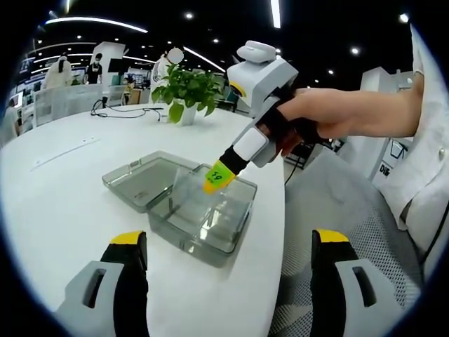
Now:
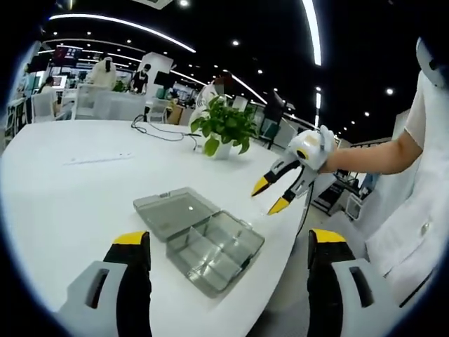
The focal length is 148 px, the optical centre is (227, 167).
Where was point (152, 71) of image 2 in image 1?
[105, 60]
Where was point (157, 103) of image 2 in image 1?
[114, 91]
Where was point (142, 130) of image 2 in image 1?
[103, 115]
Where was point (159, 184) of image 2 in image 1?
[128, 157]
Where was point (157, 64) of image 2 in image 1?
[109, 52]
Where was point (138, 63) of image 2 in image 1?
[90, 57]
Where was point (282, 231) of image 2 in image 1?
[268, 180]
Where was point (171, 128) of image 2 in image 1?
[132, 107]
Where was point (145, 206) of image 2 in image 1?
[116, 180]
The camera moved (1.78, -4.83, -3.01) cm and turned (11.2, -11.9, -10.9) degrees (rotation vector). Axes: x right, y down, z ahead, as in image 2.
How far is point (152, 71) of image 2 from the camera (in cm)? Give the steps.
In image 1: (105, 60)
Lens distortion: too large to triangulate
Estimated depth ≈ 369.2 cm
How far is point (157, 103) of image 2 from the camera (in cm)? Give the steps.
In image 1: (114, 91)
Lens distortion: too large to triangulate
Estimated depth ≈ 254.3 cm
